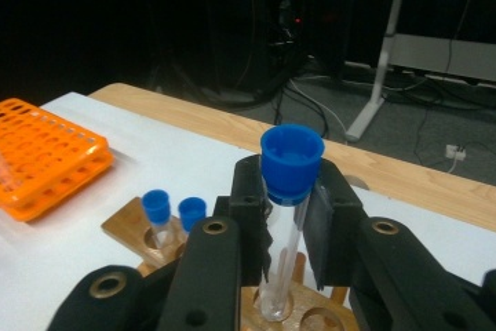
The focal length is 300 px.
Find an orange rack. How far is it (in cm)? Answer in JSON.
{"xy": [55, 155], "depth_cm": 35.1}
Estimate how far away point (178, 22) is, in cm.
148.6
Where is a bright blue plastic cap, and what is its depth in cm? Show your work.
Position in the image: (193, 206)
Edge pixels: (179, 214), (205, 214)
Size in pixels = 205 − 179 = 26 px
True size ≈ 1.5 cm
Depth = focal length × true size ÷ size in pixels = 300 × 1.5 ÷ 26 = 17.3 cm
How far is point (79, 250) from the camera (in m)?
0.305
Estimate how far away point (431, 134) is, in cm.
144.7
